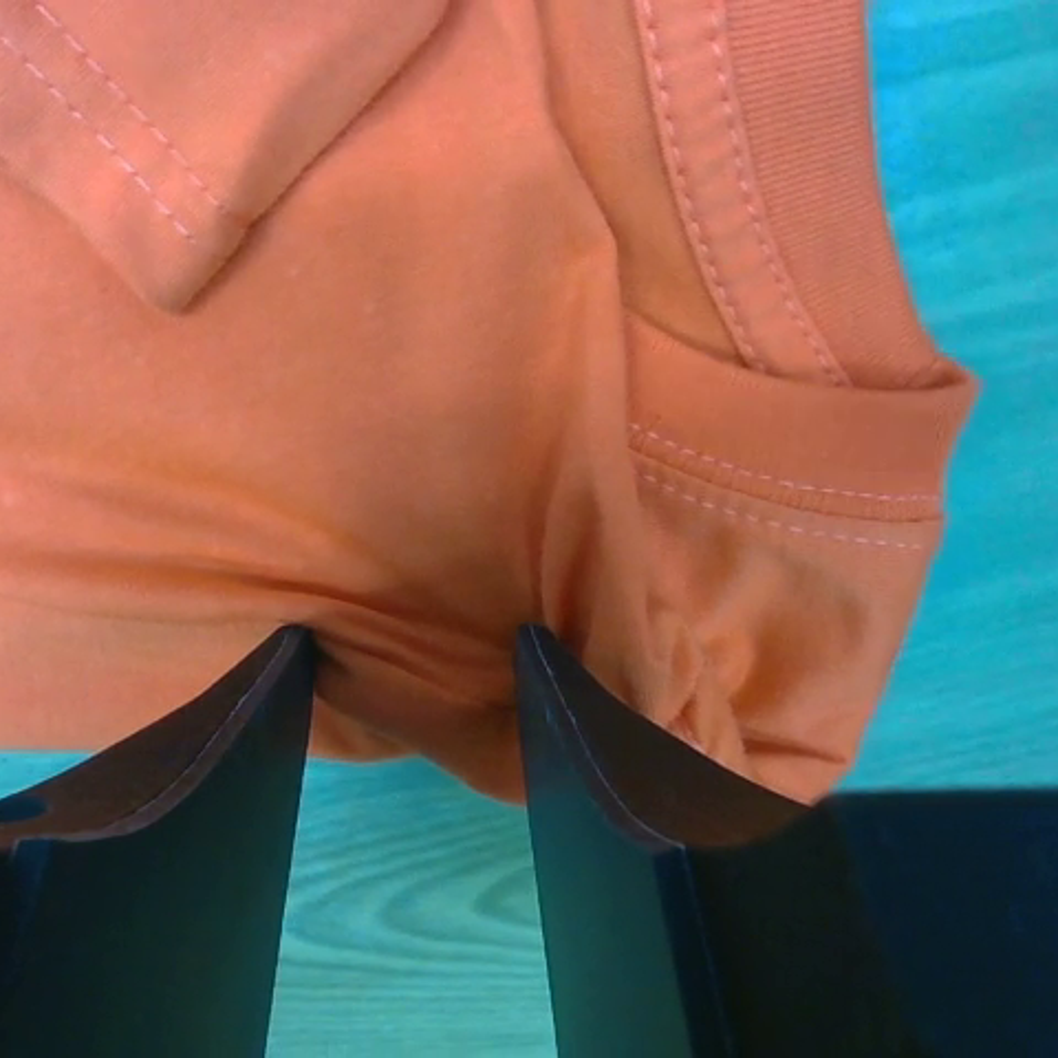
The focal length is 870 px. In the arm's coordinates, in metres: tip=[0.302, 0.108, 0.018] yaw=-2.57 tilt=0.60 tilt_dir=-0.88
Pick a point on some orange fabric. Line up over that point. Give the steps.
Orange fabric: pixel (173, 329)
Spot straight below the gripper: (414, 637)
Offset right in the image ≈ -0.038 m
Offset up in the image ≈ 0.054 m
Image right, in the arm's axes = (cos(yaw), sin(yaw)) = (cos(-2.57), sin(-2.57)) = (-0.841, -0.541)
Image up, in the arm's axes = (-sin(yaw), cos(yaw)) = (0.541, -0.841)
Move = offset right × image right + offset up × image up = -0.038 × (-0.841, -0.541) + 0.054 × (0.541, -0.841) = (0.061, -0.025) m
Goal = tip + move = (0.302, 0.108) + (0.061, -0.025) = (0.363, 0.083) m
Length of the move = √(0.061² + (-0.025)²) = 0.066 m
Already lined up (within 0.02 m)? 0.066 ≥ 0.02, so no
